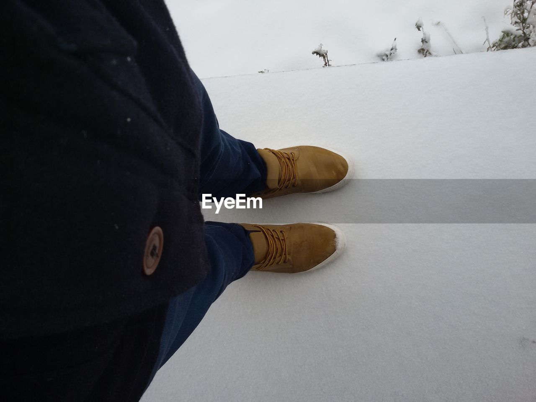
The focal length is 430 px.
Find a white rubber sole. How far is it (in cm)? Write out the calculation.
Location: (338, 243)
Edges: (310, 271), (339, 227)
Size in pixels = √((339 − 310)² + (271 − 227)²) = 53 px
Real size ≈ 11.9 cm
Depth = focal length × real size ÷ size in pixels = 430 × 11.9 ÷ 53 = 96.5 cm
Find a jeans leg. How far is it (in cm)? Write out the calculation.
Location: (210, 288)
Edges: (149, 382), (243, 228)
Size in pixels = √((243 − 149)² + (382 − 228)²) = 180 px
Real size ≈ 30.6 cm
Depth = focal length × real size ÷ size in pixels = 430 × 30.6 ÷ 180 = 73.1 cm
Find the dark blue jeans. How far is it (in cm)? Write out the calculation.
Location: (221, 237)
Edges: (152, 377), (204, 87)
Size in pixels = √((204 − 152)² + (377 − 87)²) = 295 px
Real size ≈ 53.7 cm
Depth = focal length × real size ÷ size in pixels = 430 × 53.7 ÷ 295 = 78.3 cm
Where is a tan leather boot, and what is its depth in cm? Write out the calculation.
Location: (295, 246)
Edges: (253, 248), (345, 244)
Size in pixels = √((345 − 253)² + (248 − 244)²) = 92 px
Real size ≈ 20.4 cm
Depth = focal length × real size ÷ size in pixels = 430 × 20.4 ÷ 92 = 95.3 cm
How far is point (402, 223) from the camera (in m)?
0.97
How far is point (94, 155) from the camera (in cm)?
45.1
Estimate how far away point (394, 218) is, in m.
0.97
